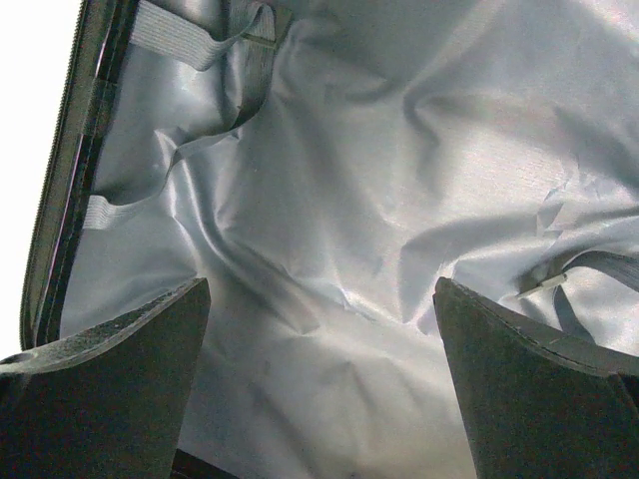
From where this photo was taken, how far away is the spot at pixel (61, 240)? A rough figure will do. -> Roughly 23 centimetres.
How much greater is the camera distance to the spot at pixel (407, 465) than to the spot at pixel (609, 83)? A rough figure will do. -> Roughly 5 centimetres farther from the camera.
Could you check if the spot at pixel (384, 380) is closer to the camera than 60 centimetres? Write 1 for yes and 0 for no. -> 1
